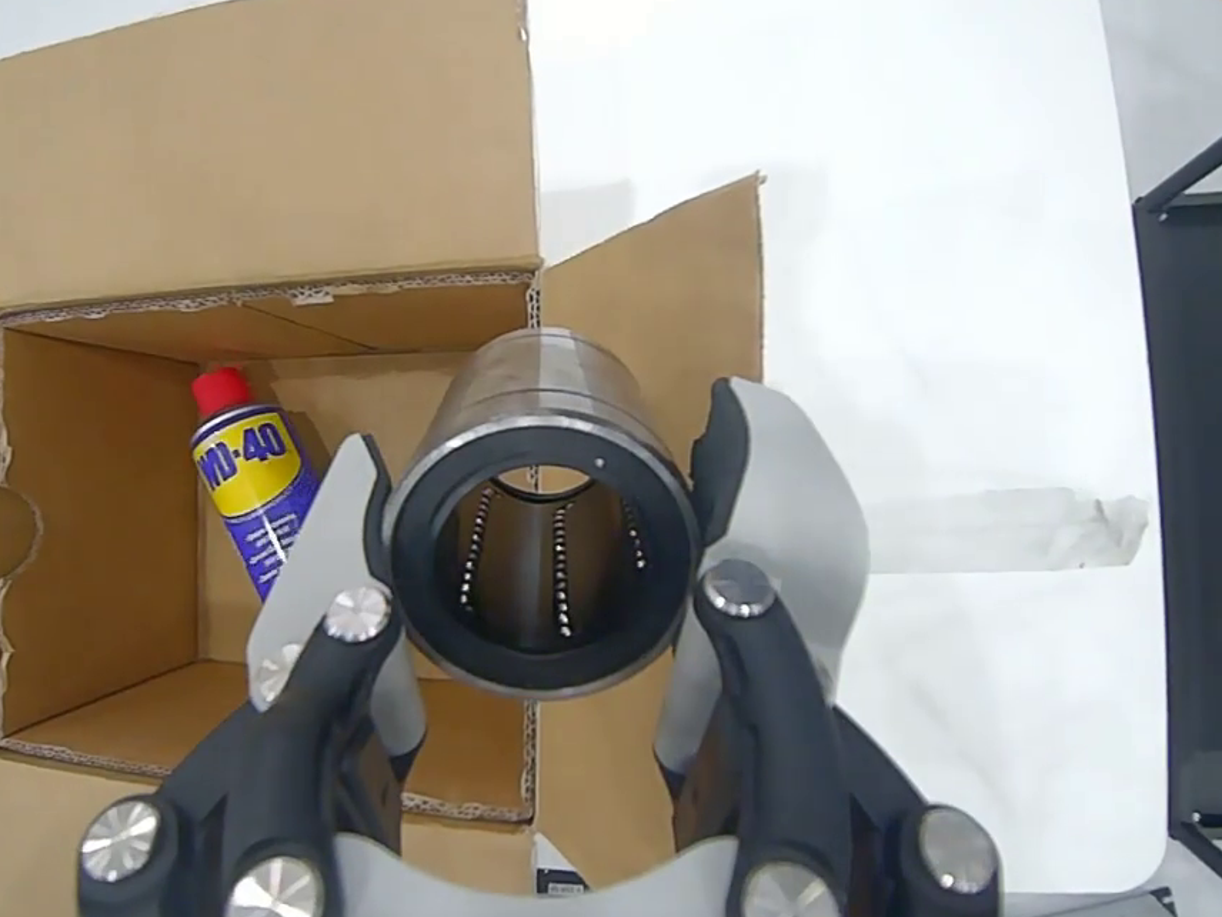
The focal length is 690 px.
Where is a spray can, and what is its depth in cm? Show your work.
Position in the image: (246, 452)
Opposite edges: (212, 497), (301, 452)
Span in the image = sqrt((301 - 212)^2 + (497 - 452)^2) = 100 px
True span: about 5.8 cm
Distance from the camera = focal length * true span / span in the image = 690 * 5.8 / 100 = 40.0 cm
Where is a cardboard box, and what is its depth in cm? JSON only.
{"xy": [296, 184], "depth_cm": 29.0}
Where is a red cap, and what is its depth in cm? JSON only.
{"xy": [220, 389], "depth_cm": 42.6}
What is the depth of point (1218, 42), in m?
0.900
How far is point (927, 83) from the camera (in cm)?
39.0
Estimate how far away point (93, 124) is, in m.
0.306
